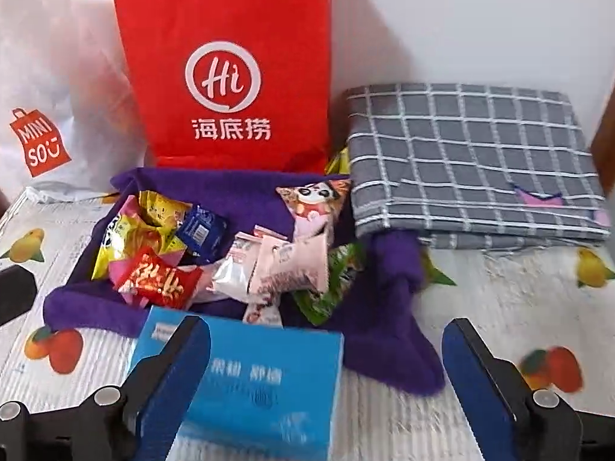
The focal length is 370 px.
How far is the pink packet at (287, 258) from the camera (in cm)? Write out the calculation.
True size ≈ 4.0 cm
Edges: (287, 241), (289, 290)
Apparent size = √((289 - 287)² + (290 - 241)²) = 49 px
Depth = focal length · true size / apparent size = 370 · 4.0 / 49 = 30.2 cm
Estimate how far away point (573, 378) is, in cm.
27.4
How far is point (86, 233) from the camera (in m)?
0.401
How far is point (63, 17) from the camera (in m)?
0.297
